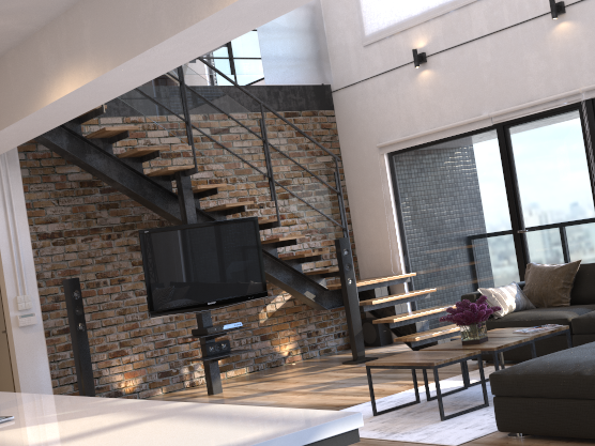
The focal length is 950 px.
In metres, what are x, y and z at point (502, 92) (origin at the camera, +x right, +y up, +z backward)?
(1.90, 1.21, -8.73)

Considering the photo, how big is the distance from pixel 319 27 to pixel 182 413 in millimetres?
8347

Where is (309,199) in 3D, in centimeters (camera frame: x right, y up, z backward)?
(12, 23, -909)

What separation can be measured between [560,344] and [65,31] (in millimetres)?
4118

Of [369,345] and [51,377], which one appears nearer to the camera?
[51,377]

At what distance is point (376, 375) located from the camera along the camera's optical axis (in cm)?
796

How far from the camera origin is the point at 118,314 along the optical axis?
8.83 meters

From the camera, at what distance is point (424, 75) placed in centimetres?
950

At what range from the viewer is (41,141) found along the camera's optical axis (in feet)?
26.8

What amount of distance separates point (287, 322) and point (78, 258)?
2374mm

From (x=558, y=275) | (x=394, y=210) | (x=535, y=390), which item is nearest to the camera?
(x=535, y=390)

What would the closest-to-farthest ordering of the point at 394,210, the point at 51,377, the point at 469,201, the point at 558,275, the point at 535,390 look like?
the point at 535,390
the point at 558,275
the point at 51,377
the point at 469,201
the point at 394,210

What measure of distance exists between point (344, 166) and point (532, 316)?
3.87m

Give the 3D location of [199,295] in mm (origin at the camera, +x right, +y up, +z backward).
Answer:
(-847, -632, -8285)

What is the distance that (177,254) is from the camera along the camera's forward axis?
26.8ft

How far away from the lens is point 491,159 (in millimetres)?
9001

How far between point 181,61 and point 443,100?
4718 mm

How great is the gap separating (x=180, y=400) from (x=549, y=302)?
3300mm

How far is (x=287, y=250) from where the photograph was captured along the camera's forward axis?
10.1 m

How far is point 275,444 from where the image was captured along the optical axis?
2126 mm

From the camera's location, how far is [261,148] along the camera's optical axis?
8.83m

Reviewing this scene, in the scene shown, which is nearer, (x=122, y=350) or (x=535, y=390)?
(x=535, y=390)

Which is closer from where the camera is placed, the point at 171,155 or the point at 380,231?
the point at 171,155
